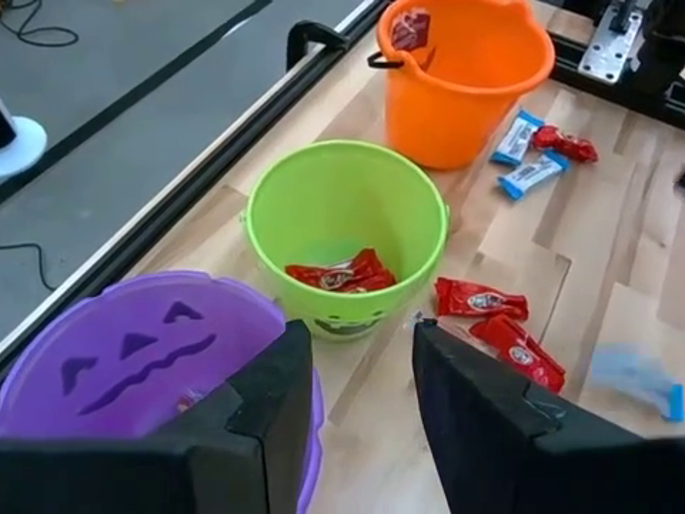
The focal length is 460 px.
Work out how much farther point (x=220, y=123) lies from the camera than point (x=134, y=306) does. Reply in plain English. Looks like 1.43 metres.
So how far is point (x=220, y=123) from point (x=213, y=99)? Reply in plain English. The distance is about 0.15 metres.
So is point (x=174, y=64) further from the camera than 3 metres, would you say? no
